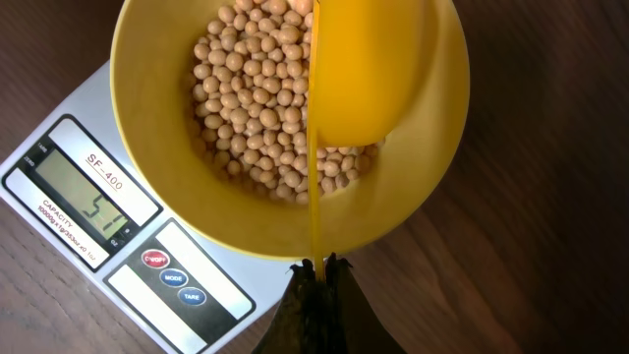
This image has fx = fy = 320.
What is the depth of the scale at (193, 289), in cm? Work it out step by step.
Real size ≈ 15.1 cm
Edges: (45, 119), (240, 332)
Size in pixels = √((240 - 45)² + (332 - 119)²) = 289 px
Depth = focal length · real size / size in pixels = 320 · 15.1 / 289 = 16.7 cm
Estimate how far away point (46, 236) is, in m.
0.170
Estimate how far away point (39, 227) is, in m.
0.169
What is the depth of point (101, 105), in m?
0.158
